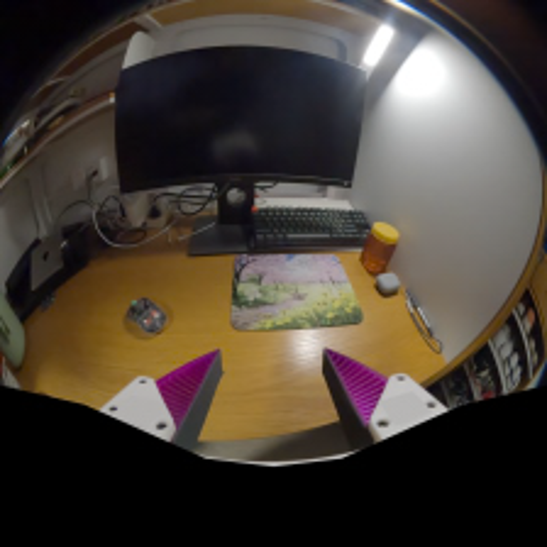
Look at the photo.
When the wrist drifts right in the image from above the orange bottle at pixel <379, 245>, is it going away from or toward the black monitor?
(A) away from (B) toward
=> A
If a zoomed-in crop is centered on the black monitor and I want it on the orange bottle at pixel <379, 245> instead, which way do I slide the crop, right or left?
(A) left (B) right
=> B
